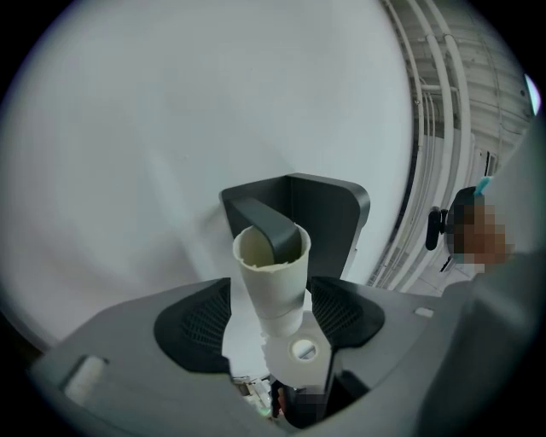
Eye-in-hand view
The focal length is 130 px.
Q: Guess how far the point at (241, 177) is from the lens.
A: The camera is 13.8 cm from the point at (241, 177).
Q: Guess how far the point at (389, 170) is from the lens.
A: The camera is 41.4 cm from the point at (389, 170).
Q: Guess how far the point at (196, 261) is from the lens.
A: The camera is 14.7 cm from the point at (196, 261).
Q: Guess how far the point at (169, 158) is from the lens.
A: The camera is 9.3 cm from the point at (169, 158).
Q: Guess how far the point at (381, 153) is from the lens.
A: The camera is 31.9 cm from the point at (381, 153).
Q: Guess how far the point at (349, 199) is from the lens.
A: The camera is 10.3 cm from the point at (349, 199).
